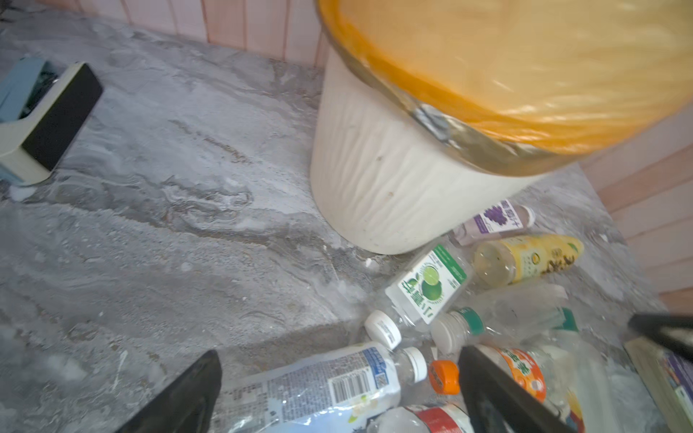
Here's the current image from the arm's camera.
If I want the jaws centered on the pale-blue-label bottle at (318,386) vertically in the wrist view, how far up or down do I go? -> down: 0.113 meters
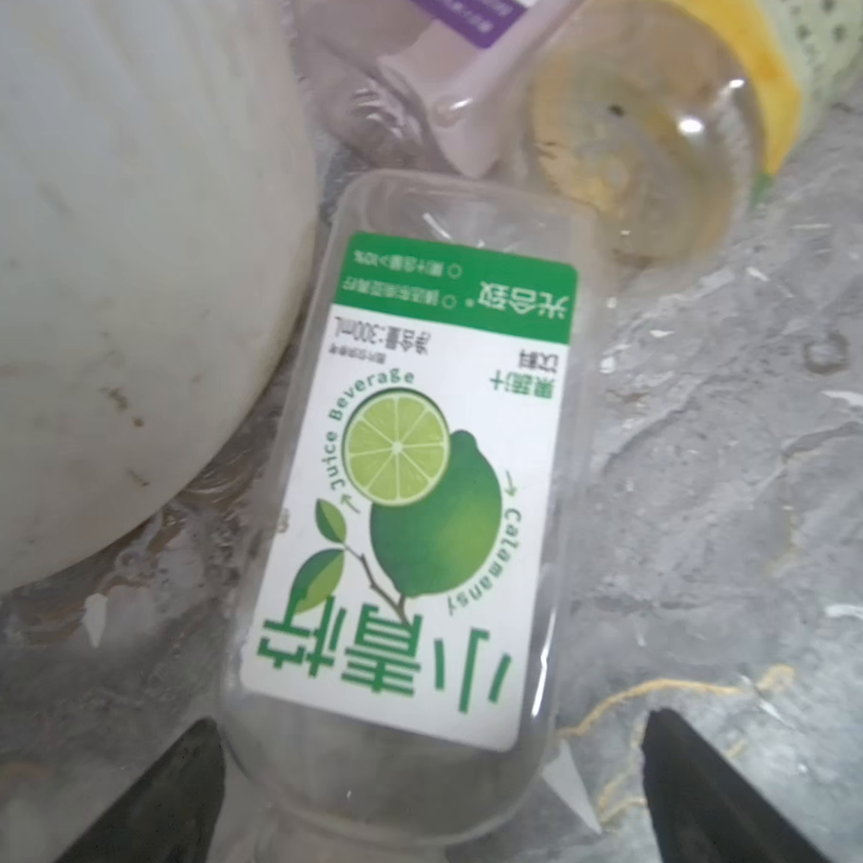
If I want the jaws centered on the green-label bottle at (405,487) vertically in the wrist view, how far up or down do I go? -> up: 0.035 meters
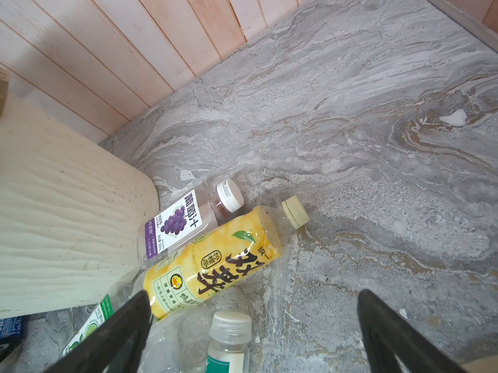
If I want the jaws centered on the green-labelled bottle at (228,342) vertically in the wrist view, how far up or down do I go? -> down: 0.124 meters
